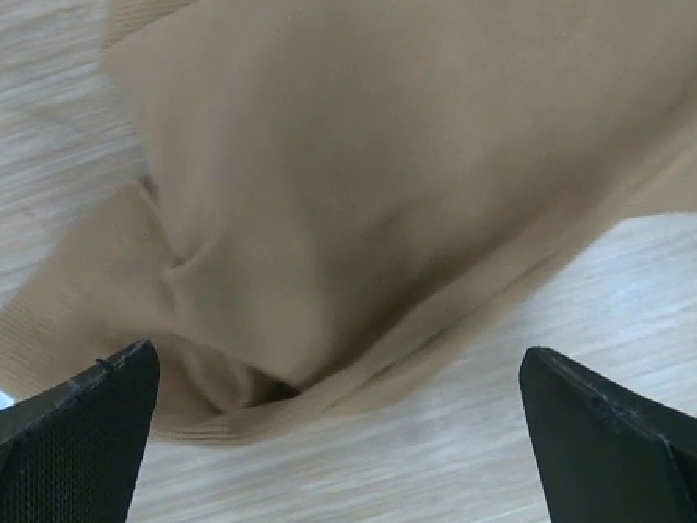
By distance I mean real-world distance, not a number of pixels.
Input: Distance from the point at (199,132) to the point at (376,519)? Answer in a sentence.
Output: That's roughly 137 millimeters.
Input: Could you work out the distance between the point at (398,16) and the point at (163,251)? Tell me briefly.
Output: Best guess: 98 millimeters.
Input: What's the depth of the point at (163,251) in this frame? Tell me briefly.
Output: Looks like 187 millimeters.
Input: Distance of the point at (398,16) from the lens? Tell me briefly.
Output: Approximately 178 millimeters.
Input: Say the depth of the point at (315,256). Answer in a sentence.
Output: Its depth is about 181 millimeters.
Input: The point at (423,166) — depth? Tell me briefly.
Output: Depth: 182 millimeters.
